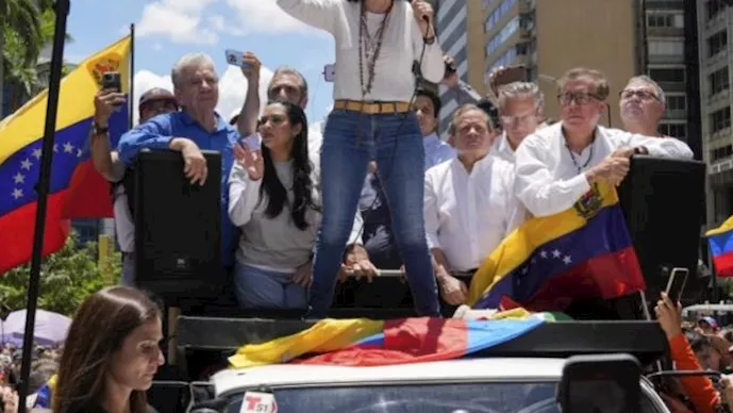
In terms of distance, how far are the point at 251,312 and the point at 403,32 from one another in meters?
1.35

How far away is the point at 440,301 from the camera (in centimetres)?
645

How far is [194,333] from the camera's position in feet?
17.8

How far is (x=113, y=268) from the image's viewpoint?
3565cm

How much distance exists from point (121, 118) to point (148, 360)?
6.50 m

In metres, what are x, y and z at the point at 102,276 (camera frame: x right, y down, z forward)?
(-8.21, 2.17, 45.54)

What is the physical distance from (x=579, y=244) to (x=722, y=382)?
33.0 inches

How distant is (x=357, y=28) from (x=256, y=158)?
0.70 meters

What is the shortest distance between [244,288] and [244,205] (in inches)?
14.0

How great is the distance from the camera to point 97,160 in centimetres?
665

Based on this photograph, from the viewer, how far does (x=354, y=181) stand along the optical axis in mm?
5999

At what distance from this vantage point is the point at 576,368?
2164 millimetres

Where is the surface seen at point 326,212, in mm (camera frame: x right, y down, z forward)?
(-165, 24, 5979)

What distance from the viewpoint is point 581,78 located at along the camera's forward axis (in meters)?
6.41

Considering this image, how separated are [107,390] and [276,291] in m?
2.13

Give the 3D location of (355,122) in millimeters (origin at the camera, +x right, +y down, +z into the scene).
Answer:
(-44, -347, 6094)

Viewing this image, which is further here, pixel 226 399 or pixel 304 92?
pixel 304 92

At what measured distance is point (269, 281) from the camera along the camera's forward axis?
244 inches

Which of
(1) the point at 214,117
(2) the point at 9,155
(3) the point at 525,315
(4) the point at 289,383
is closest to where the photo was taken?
(4) the point at 289,383

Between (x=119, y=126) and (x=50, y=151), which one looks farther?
(x=119, y=126)

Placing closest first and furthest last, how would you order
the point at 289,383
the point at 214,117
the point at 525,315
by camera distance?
1. the point at 289,383
2. the point at 525,315
3. the point at 214,117

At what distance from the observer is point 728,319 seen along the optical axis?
86.7ft

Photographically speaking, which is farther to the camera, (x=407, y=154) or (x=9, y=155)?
(x=9, y=155)
